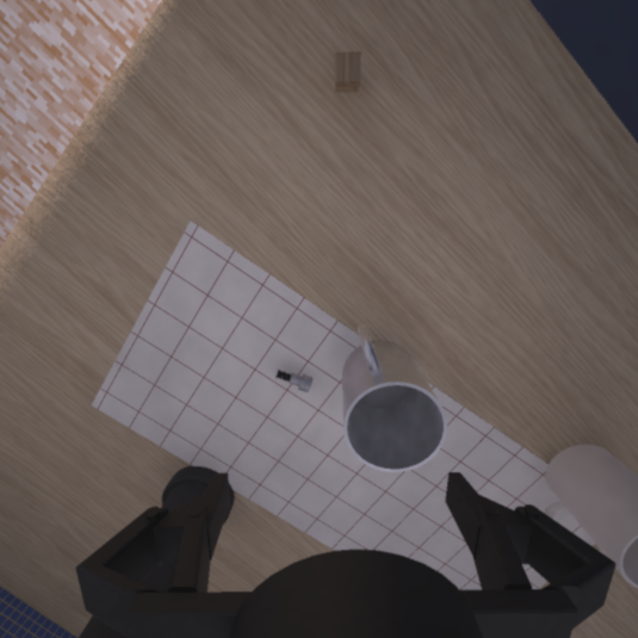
Input: Find the depth of the point at (466,571).
a) 17.2 inches b) 9.5 inches
Output: a
Input: Find the depth of the point at (303,208).
a) 24.0 inches b) 13.1 inches
Output: b
Input: Find the depth of the point at (502,204).
a) 12.7 inches b) 6.0 inches c) 2.9 inches d) 26.7 inches
Output: a
Input: Find the depth of the bolt at (296,379).
a) 14.4 inches b) 24.6 inches
Output: a
Input: Find the depth of the point at (49,452).
a) 35.0 inches b) 16.9 inches c) 11.7 inches d) 24.3 inches
Output: b
Input: Find the depth of the mug at (391,412).
a) 14.5 inches b) 25.4 inches c) 44.6 inches
Output: a
Input: Estimate how far from the lens the point at (578,225) is.
a) 30.1 inches b) 12.7 inches c) 19.6 inches
Output: b
Input: How far off is the block at (347,72) from whoever took this picture?
a) 11.1 inches b) 15.8 inches c) 7.8 inches d) 22.5 inches
Output: a
